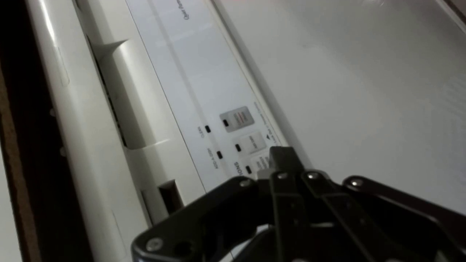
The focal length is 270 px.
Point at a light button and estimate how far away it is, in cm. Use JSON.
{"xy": [259, 162], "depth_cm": 19.9}
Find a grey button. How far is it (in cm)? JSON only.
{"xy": [236, 119], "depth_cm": 20.9}
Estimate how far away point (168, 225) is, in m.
0.093
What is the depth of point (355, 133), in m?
0.259
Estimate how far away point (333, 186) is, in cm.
11.8
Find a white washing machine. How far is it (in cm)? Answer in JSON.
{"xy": [350, 91], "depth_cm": 28.6}
